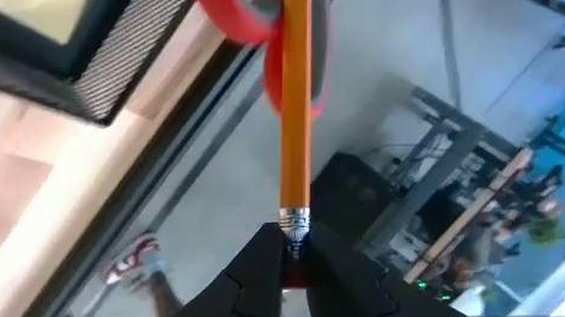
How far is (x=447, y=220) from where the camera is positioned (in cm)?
263.7

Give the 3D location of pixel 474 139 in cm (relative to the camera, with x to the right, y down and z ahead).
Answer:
(126.7, -12.3, 263.3)

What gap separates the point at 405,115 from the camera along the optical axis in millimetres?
2970

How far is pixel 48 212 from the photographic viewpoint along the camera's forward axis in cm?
26.1

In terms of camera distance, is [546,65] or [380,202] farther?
[546,65]

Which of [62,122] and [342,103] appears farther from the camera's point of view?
[342,103]

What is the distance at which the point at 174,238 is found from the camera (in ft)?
6.229

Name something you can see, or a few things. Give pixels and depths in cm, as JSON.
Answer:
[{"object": "orange pencil", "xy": [296, 84], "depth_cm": 10.2}]

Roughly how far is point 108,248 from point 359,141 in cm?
256.6

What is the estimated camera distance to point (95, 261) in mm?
302

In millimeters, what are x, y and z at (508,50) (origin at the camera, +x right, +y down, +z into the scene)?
(1903, -906, 3407)

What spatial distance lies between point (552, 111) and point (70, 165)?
13.893 feet

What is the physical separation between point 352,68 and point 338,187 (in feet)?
2.667

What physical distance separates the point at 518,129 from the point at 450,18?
1.659 m

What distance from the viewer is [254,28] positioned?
10.6 cm

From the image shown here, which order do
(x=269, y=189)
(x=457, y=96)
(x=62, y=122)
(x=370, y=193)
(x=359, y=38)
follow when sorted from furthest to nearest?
(x=457, y=96)
(x=370, y=193)
(x=269, y=189)
(x=359, y=38)
(x=62, y=122)

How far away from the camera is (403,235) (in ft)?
9.053

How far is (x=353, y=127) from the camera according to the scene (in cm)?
258.8
